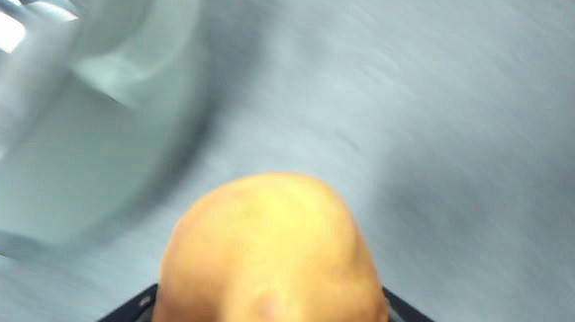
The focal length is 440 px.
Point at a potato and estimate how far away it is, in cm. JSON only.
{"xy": [268, 290], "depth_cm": 8.7}
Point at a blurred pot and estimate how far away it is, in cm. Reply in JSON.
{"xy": [90, 152], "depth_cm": 22.4}
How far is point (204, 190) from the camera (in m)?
0.31
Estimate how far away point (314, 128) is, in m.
0.30
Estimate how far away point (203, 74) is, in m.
0.33
